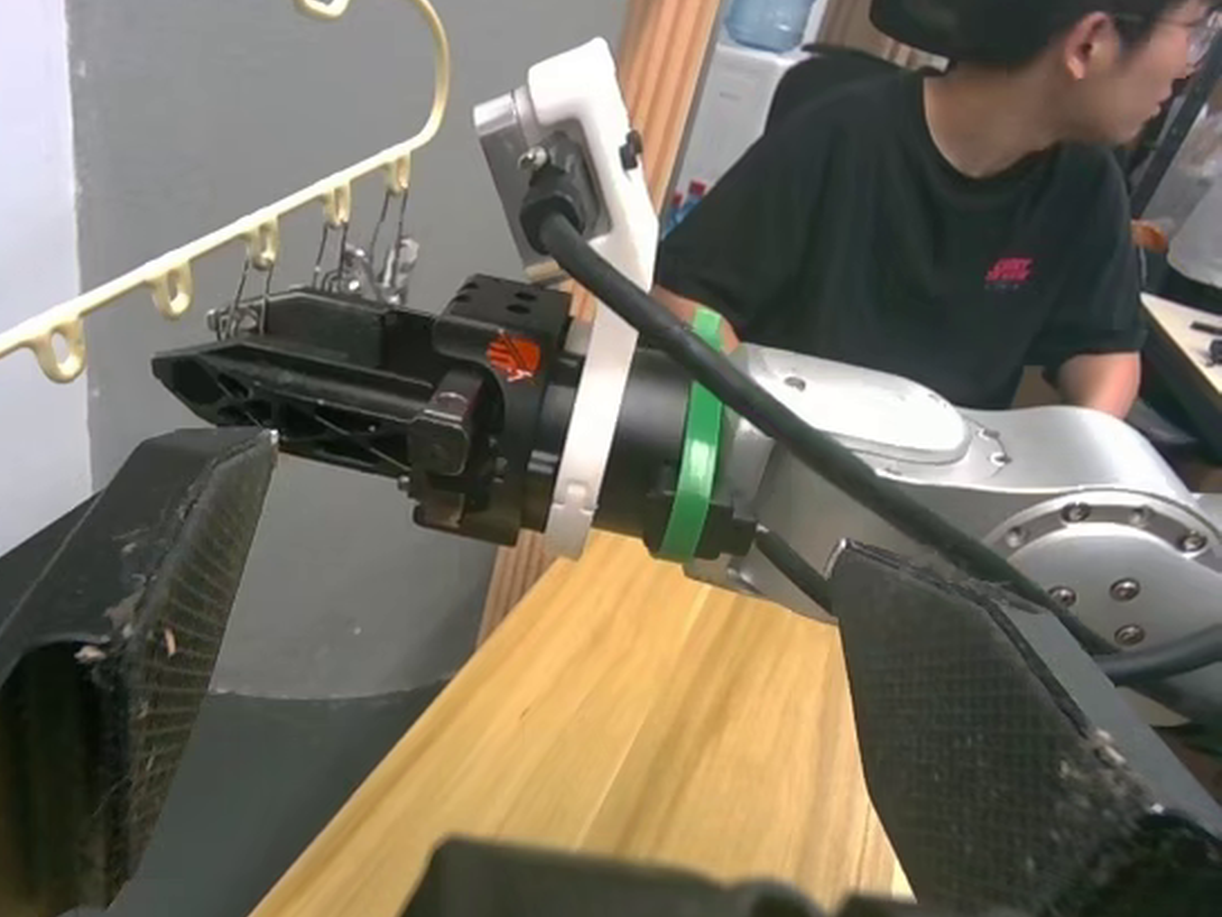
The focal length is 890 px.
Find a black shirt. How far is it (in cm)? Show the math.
Location: (846, 247)
Opposite edges: (725, 175), (1137, 299)
Apparent span = sqrt((1137 - 725)^2 + (299 - 175)^2) = 430 px
Real span: about 46.6 cm
Distance from the camera = focal length * real span / apparent span = 890 * 46.6 / 430 = 96.5 cm
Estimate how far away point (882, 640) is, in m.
0.097
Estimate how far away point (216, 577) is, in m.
0.081
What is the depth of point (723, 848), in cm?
40.2
